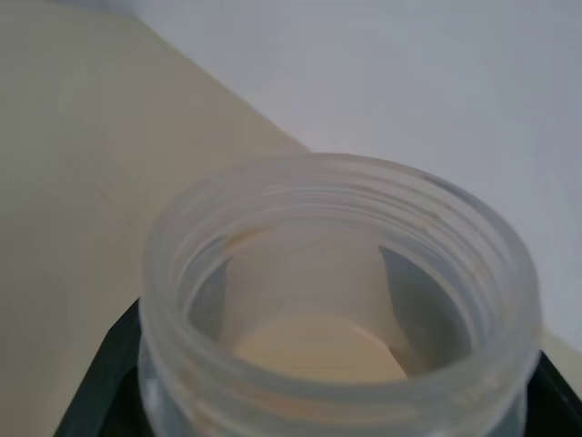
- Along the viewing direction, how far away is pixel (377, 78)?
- 435 millimeters.
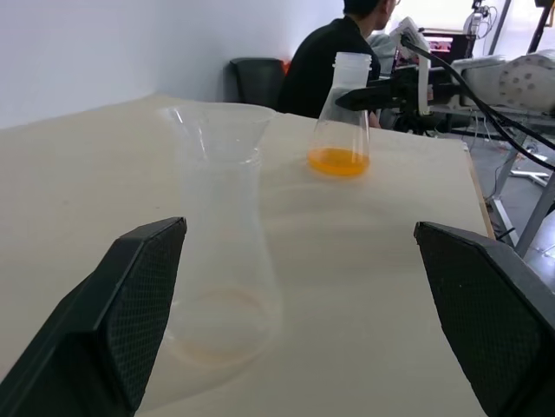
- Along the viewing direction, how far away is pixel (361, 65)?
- 402 millimeters.
